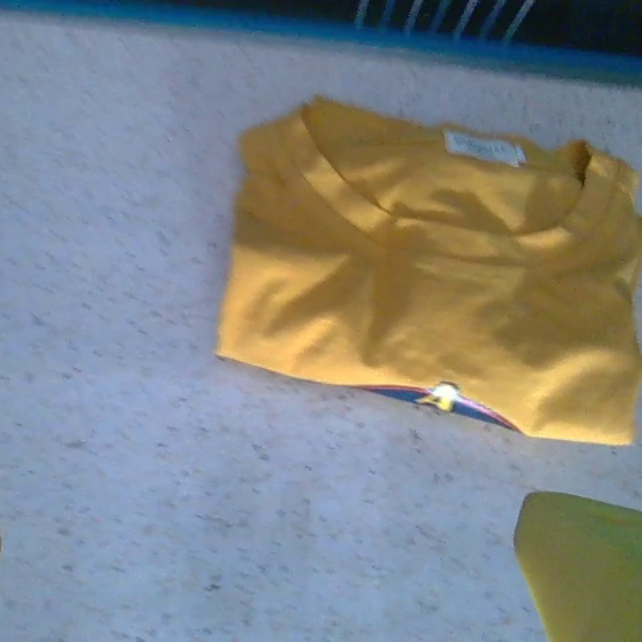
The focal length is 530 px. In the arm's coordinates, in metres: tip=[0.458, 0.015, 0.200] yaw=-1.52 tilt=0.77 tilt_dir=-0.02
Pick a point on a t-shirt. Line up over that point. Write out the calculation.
T-shirt: at (450, 268)
Where the gripper would land: (232, 502)
Offset right in the picture ≈ 0.106 m
Offset up in the picture ≈ 0.109 m
Picture right, in the arm's axes = (cos(yaw), sin(yaw)) = (cos(-1.52), sin(-1.52)) = (0.051, -0.999)
Picture up, in the arm's axes = (-sin(yaw), cos(yaw)) = (0.999, 0.051)
Move = offset right × picture right + offset up × picture up = 0.106 × (0.051, -0.999) + 0.109 × (0.999, 0.051) = (0.114, -0.100) m
New position = tip + move = (0.458, 0.015) + (0.114, -0.100) = (0.572, -0.085) m
Distance to move = √(0.114² + (-0.100)²) = 0.152 m
Lined up before moving (within 0.02 m)? 0.152 ≥ 0.02, so no
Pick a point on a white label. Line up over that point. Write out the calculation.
White label: at (491, 150)
Where the gripper would land: (232, 502)
Offset right in the picture ≈ 0.138 m
Offset up in the picture ≈ 0.179 m
Picture right, in the arm's axes = (cos(yaw), sin(yaw)) = (cos(-1.52), sin(-1.52)) = (0.051, -0.999)
Picture up, in the arm's axes = (-sin(yaw), cos(yaw)) = (0.999, 0.051)
Move = offset right × picture right + offset up × picture up = 0.138 × (0.051, -0.999) + 0.179 × (0.999, 0.051) = (0.186, -0.129) m
New position = tip + move = (0.458, 0.015) + (0.186, -0.129) = (0.644, -0.114) m
Distance to move = √(0.186² + (-0.129)²) = 0.226 m
Lined up before moving (within 0.02 m)? 0.226 ≥ 0.02, so no
